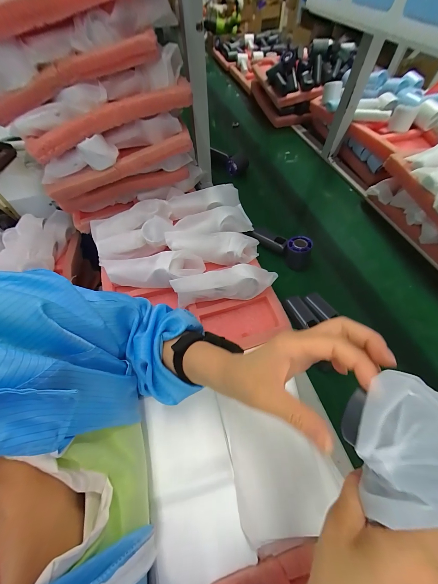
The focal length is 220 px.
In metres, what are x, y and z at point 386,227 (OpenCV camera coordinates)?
(0.465, -0.180, 0.617)

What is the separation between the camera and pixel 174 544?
266 millimetres

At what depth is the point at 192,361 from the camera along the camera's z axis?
0.266 meters

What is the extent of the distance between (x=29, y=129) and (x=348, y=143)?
842mm

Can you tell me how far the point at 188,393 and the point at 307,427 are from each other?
0.640 feet

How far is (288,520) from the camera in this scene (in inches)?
11.03

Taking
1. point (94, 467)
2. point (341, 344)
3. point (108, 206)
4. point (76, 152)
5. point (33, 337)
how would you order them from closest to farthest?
point (341, 344) → point (33, 337) → point (94, 467) → point (76, 152) → point (108, 206)

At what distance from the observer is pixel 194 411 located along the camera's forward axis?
348mm

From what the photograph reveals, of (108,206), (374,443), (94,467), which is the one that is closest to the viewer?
(374,443)

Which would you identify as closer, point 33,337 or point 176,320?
point 33,337

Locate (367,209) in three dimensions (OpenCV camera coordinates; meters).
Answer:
(0.419, -0.233, 0.625)

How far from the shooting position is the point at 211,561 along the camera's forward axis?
0.859ft

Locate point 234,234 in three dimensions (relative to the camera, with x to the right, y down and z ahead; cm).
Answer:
(3.4, -12.3, 47.9)

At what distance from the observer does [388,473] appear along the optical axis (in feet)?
0.428

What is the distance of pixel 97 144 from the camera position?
1.378ft

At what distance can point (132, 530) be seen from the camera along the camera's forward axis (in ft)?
0.743

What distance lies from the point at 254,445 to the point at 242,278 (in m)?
0.262

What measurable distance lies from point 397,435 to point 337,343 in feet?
0.196

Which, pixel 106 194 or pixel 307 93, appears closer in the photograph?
pixel 106 194

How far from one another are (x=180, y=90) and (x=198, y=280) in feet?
1.179

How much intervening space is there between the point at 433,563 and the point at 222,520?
0.746ft

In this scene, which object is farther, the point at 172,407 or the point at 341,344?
the point at 172,407

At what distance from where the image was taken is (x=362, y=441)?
140mm
